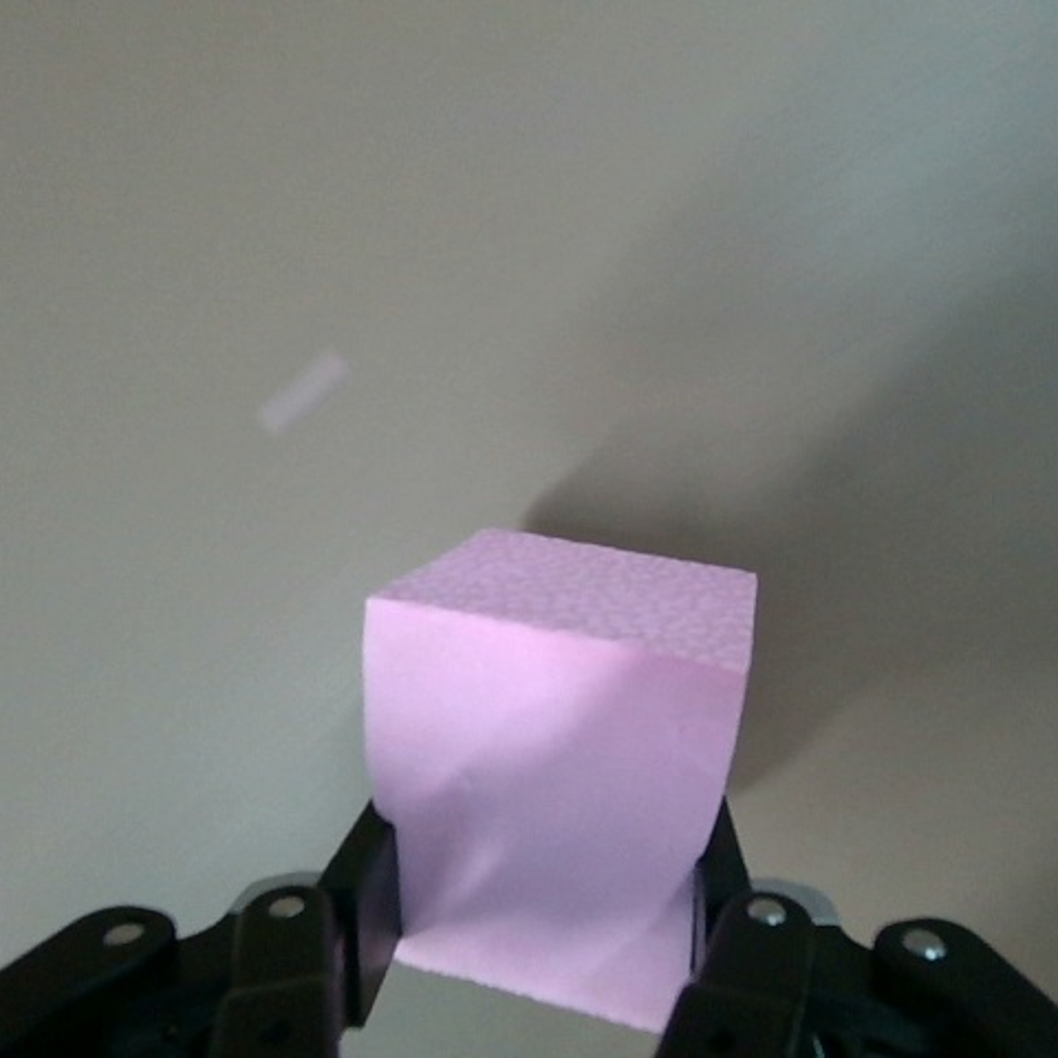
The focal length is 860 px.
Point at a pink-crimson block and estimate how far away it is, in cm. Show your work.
Location: (558, 682)
Opposite edges: (367, 743), (716, 804)
Span in the image = √((716 - 367)² + (804 - 743)²) = 354 px
Actual span ≈ 5.6 cm
Depth = focal length · actual span / span in the image = 860 · 5.6 / 354 = 13.6 cm
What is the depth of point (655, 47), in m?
0.198
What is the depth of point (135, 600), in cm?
21.4
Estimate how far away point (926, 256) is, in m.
0.197
